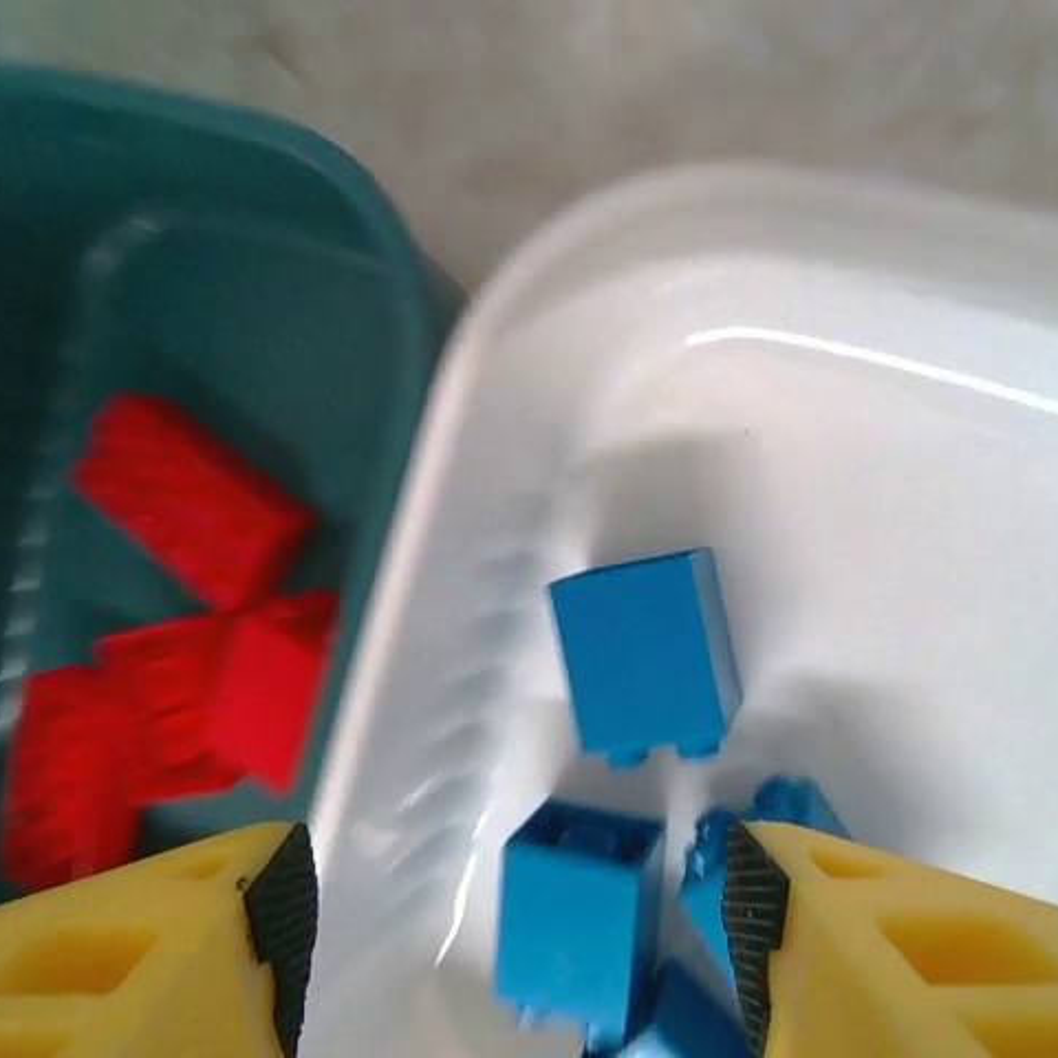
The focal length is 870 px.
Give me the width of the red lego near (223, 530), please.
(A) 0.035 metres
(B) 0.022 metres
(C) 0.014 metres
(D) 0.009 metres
(A) 0.035 metres
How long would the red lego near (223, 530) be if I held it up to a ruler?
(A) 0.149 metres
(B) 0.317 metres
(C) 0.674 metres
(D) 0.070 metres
(D) 0.070 metres
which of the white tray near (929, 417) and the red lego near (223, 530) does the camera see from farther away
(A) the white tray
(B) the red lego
(B) the red lego
